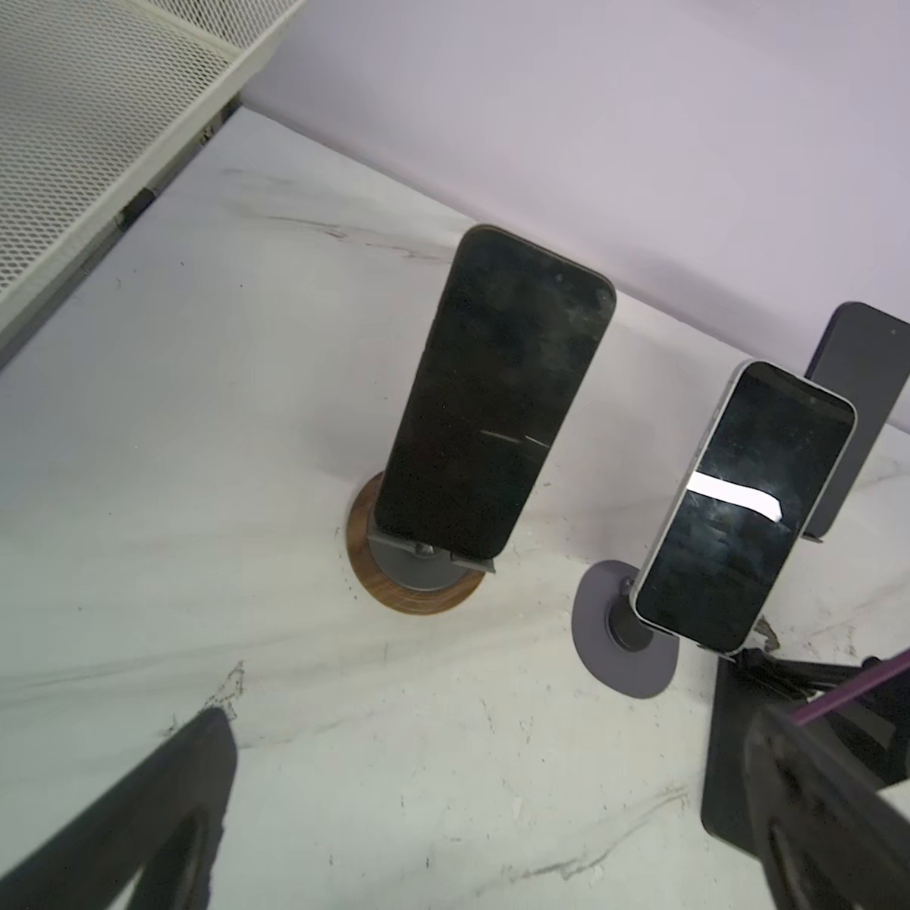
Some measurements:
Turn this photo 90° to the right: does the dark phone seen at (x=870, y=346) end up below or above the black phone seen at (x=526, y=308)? Below.
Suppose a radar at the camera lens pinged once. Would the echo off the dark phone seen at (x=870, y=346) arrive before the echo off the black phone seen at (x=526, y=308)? No.
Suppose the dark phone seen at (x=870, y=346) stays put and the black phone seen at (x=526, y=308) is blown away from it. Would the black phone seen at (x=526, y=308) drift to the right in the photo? No.
